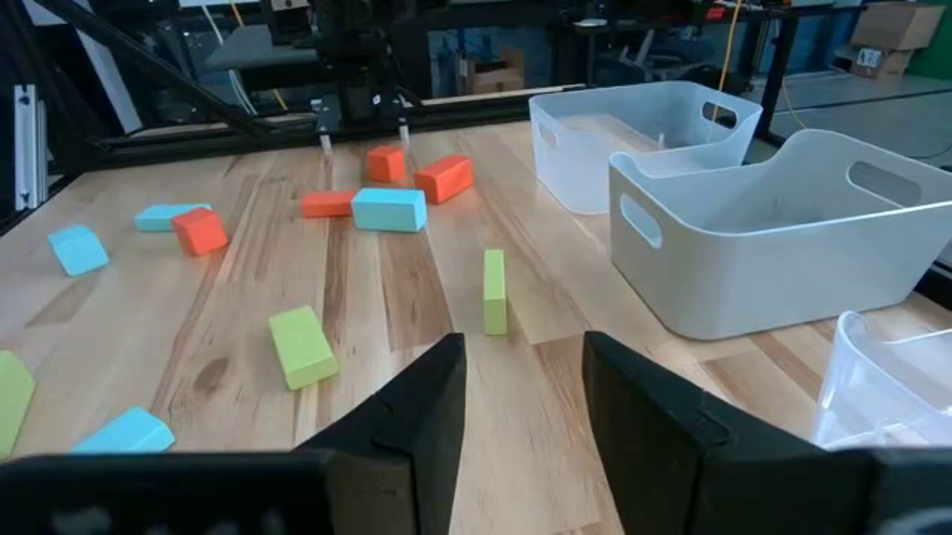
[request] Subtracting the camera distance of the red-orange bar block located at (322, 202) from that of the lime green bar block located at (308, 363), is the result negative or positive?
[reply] Negative.
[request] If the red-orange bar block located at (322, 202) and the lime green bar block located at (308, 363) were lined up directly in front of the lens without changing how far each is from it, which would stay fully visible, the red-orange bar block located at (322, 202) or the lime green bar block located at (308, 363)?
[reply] The lime green bar block.
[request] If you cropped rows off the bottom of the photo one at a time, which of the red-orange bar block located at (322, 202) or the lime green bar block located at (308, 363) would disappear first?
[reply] The lime green bar block.
